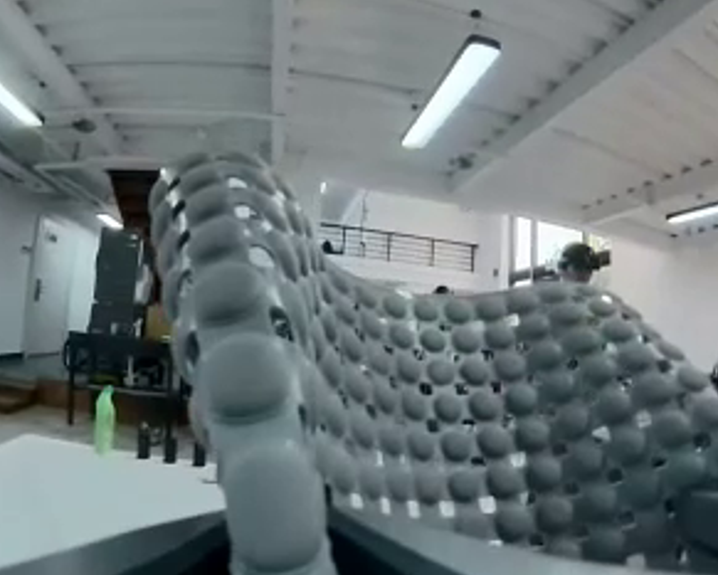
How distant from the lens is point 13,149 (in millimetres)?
2730

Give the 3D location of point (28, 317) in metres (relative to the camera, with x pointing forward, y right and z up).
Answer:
(3.573, -4.136, -0.293)

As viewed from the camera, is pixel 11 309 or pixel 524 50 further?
pixel 11 309

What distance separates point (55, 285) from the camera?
4.189m

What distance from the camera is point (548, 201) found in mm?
4166

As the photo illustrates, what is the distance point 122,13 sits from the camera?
1678mm

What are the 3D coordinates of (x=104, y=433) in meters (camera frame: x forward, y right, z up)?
(0.993, -0.833, -0.479)

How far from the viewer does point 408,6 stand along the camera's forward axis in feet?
5.950

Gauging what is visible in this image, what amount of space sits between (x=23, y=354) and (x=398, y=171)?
16.418ft

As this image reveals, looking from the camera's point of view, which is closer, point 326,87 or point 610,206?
point 326,87

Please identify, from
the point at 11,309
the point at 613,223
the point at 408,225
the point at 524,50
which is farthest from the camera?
the point at 408,225

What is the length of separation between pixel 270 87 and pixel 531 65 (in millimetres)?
1793

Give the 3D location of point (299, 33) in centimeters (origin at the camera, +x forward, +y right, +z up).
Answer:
(203.1, -30.6, 154.7)

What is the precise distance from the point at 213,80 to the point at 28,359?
13.629ft

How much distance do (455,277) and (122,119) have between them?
18.369 feet

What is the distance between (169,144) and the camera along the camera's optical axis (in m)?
3.225

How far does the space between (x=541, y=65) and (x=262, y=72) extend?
6.029 ft

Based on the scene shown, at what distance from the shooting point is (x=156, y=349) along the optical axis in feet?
9.072

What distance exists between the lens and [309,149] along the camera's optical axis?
139.04 inches

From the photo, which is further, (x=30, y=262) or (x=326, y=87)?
(x=30, y=262)

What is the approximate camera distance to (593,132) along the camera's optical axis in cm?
279.3

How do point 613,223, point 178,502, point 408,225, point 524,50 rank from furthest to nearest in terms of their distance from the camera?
1. point 408,225
2. point 613,223
3. point 524,50
4. point 178,502

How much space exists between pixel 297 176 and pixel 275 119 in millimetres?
871
